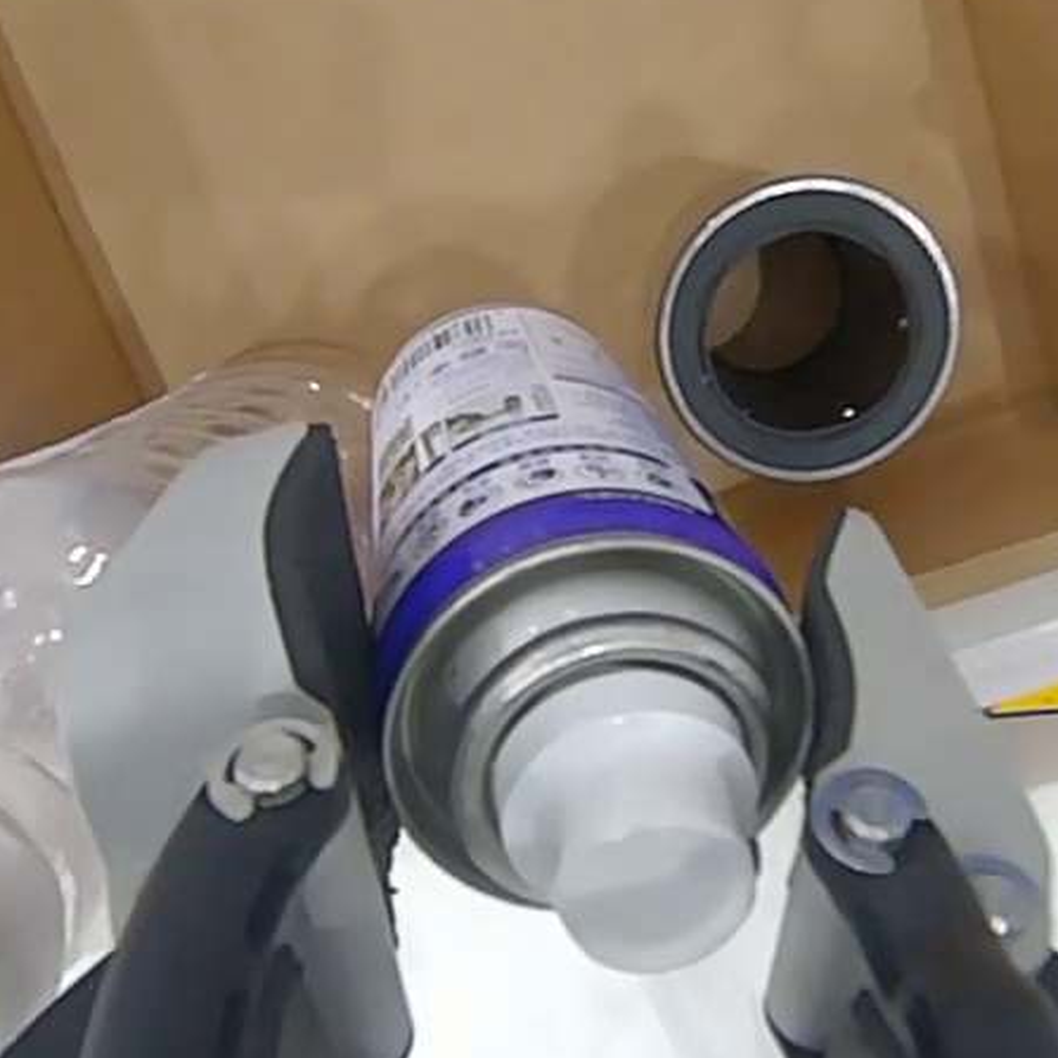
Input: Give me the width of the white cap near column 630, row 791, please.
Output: 23 mm.
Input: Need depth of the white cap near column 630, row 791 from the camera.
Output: 99 mm.
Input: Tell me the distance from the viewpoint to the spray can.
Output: 106 mm.
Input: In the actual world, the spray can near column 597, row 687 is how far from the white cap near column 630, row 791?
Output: 11 mm.
